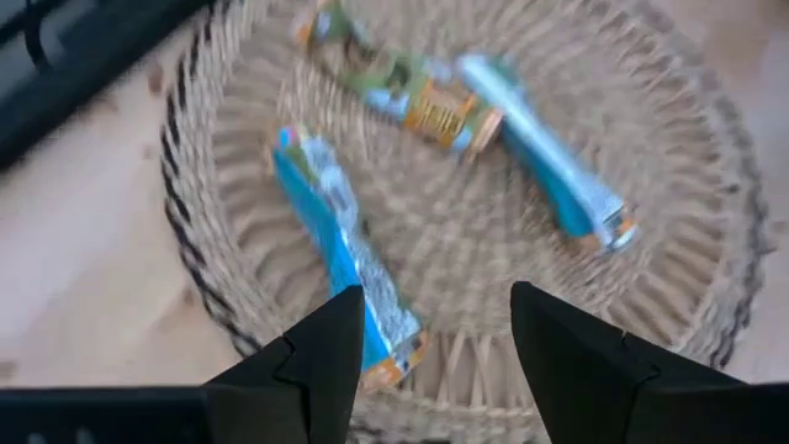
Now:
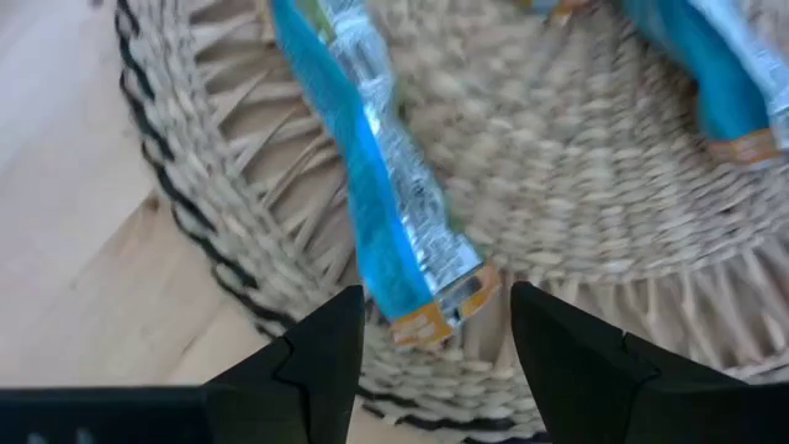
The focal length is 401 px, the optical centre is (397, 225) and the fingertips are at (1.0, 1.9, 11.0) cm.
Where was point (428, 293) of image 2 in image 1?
[385, 351]
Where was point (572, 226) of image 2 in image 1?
[485, 298]
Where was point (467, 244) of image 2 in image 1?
[412, 316]
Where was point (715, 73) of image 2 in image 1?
[563, 195]
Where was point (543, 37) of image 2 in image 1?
[458, 170]
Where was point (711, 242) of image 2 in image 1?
[580, 303]
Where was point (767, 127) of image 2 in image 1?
[592, 232]
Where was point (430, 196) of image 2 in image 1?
[386, 284]
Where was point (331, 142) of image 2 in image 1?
[316, 249]
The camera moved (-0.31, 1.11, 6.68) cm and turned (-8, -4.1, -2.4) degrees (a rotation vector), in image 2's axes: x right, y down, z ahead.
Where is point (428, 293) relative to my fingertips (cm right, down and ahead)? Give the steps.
In image 1: (385, 351)
Lens distortion: small
Without the rotation = (385, 351) rotated by (8, 4.1, 2.4) degrees = (410, 292)
Shift in x = 410 - 428 = -18 px
Pixels from centre = 410 - 397 = 13 px
Depth = (focal length * move right - pixels from centre * move ahead) / shift = (401 * (-0.31) - 13 * 6.68) / (-18) = (-124.31 - 86.84) / (-18) = -211.15 / (-18) = 11.7 cm
Right of the camera = (x - centre x) * depth / focal length = (428 - 397) * 11.7 / 401 = 0.9 cm
Down from the camera = (y - centre y) * depth / focal length = (293 - 225) * 11.7 / 401 = 2.0 cm
From the fingertips = (right, down, depth) - fingertips = (0.9, 2.0, 11.7) - (1.0, 1.9, 11.0) = (-0.1, 0.1, 0.7) cm
Is that point where the fingertips would close? maybe
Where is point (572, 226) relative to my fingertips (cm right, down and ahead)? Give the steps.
In image 1: (485, 298)
Lens distortion: small
Without the rotation = (485, 298) rotated by (8, 4.1, 2.4) degrees = (512, 246)
Shift in x = 512 - 572 = -60 px
Pixels from centre = 512 - 397 = 115 px
Depth = (focal length * move right - pixels from centre * move ahead) / shift = (401 * (-0.31) - 115 * 6.68) / (-60) = (-124.31 - 768.2) / (-60) = -892.51 / (-60) = 14.9 cm
Right of the camera = (x - centre x) * depth / focal length = (572 - 397) * 14.9 / 401 = 6.5 cm
Down from the camera = (y - centre y) * depth / focal length = (226 - 225) * 14.9 / 401 = 0.0 cm
From the fingertips = (right, down, depth) - fingertips = (6.5, 0.0, 14.9) - (1.0, 1.9, 11.0) = (5.5, -1.9, 3.9) cm
Is that point where the fingertips would close? no
